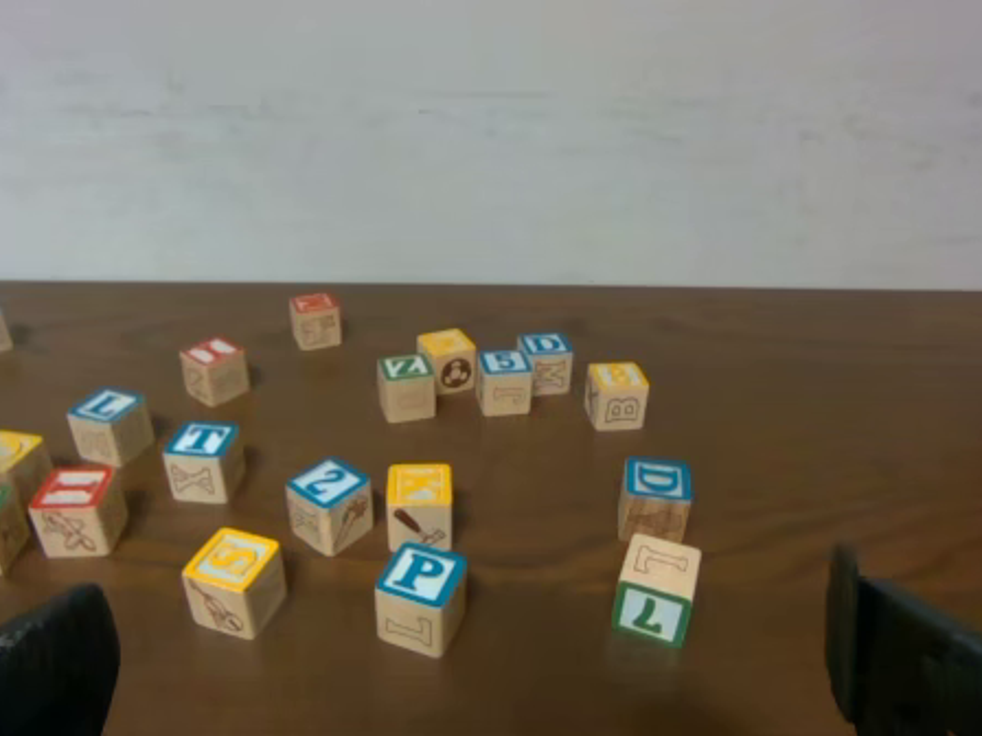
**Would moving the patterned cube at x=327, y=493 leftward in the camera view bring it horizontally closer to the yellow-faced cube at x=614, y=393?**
no

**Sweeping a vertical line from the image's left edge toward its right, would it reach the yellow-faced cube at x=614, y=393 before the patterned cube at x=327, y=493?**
no

